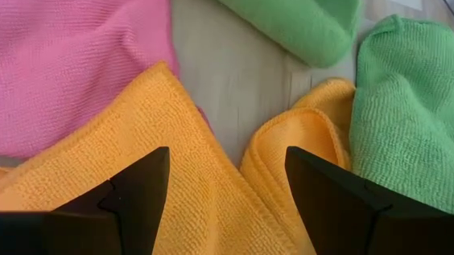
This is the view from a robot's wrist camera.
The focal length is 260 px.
**Question:** How far must the jaws travel forward to reach the level of the orange towel at (137, 126)? [centimeters] A rough figure will do.
**Answer:** 4 cm

**Question:** Verify: TCP axis passes within 3 cm of the orange towel at (137, 126). (Y/N)
**Answer:** N

